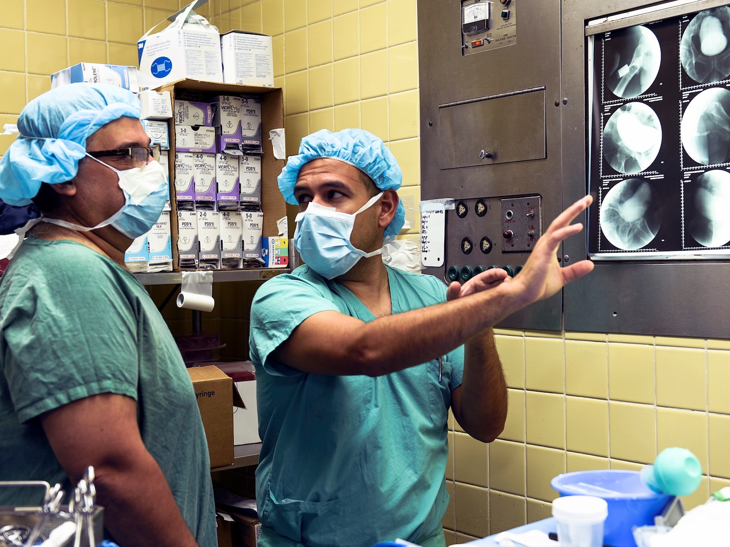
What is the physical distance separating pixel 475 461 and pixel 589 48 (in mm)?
1300

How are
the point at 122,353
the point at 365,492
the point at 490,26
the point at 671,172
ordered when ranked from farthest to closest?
the point at 490,26 → the point at 671,172 → the point at 365,492 → the point at 122,353

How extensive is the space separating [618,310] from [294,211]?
4.81ft

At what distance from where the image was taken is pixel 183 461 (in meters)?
1.35

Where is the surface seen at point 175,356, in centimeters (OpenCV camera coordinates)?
(-37, 16, 139)

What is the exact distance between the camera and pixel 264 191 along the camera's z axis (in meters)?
2.87

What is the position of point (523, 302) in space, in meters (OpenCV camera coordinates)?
(0.28, 0.05, 1.26)

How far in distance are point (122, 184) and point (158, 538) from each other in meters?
0.67

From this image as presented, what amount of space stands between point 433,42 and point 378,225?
0.89 metres

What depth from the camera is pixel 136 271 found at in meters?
2.57

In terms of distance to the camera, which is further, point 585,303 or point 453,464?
point 453,464

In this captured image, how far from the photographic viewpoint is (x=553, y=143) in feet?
6.85

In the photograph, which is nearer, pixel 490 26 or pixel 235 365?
pixel 490 26

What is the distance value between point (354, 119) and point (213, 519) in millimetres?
1663

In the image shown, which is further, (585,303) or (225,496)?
(225,496)

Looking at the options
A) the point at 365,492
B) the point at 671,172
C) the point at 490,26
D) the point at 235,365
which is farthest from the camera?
the point at 235,365

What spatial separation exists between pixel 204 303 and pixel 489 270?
1442mm

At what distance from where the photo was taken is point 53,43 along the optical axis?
3.01 meters

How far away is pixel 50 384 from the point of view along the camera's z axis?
1146mm

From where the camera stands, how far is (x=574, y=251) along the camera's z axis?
204 cm

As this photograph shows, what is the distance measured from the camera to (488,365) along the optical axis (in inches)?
66.0

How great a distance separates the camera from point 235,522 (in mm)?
2749

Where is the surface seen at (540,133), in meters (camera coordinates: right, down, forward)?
(0.51, -0.41, 2.12)
